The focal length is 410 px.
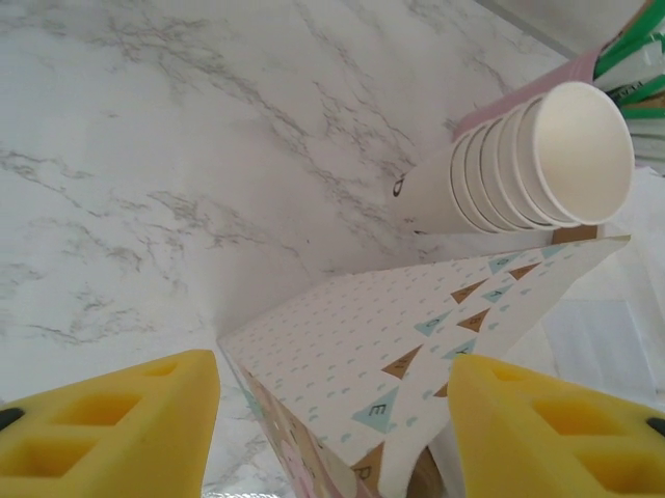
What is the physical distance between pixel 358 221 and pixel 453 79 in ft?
0.690

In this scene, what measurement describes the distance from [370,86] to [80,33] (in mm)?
255

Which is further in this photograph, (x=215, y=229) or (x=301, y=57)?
(x=301, y=57)

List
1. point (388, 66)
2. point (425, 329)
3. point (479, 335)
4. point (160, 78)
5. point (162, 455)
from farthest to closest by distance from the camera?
point (388, 66), point (160, 78), point (425, 329), point (479, 335), point (162, 455)

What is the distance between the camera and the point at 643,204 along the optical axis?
51.1 centimetres

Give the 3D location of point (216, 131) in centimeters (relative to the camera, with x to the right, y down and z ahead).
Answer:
(-9.7, -10.0, 34.4)

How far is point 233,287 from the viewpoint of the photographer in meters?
0.340

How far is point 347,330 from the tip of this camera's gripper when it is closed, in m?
0.129

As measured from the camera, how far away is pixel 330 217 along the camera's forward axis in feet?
1.253

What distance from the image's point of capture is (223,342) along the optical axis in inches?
12.49

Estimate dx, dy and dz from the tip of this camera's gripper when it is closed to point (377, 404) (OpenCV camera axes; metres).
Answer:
(0.015, 0.023, 0.040)

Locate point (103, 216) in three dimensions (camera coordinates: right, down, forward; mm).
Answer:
(-172, -24, 305)

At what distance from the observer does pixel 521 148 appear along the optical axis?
0.783ft

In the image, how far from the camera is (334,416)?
5.54 inches

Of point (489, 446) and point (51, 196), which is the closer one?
point (489, 446)

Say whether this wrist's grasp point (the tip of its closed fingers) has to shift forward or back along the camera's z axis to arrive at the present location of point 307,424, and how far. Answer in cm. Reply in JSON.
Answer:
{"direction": "forward", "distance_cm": 4.8}

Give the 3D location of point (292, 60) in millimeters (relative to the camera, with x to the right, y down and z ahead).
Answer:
(-36, -176, 378)

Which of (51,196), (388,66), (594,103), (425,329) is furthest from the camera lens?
(388,66)

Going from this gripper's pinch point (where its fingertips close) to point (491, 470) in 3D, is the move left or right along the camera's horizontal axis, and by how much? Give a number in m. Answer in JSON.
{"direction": "right", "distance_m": 0.028}

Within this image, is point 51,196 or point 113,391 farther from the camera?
point 51,196

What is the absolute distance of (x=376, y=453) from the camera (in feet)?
0.362

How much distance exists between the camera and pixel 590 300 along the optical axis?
45.4 cm

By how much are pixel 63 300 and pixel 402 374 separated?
262 millimetres

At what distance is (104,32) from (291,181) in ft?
0.612

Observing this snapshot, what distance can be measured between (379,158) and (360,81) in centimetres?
8.0

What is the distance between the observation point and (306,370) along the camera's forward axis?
0.193m

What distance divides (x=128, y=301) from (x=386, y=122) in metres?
0.291
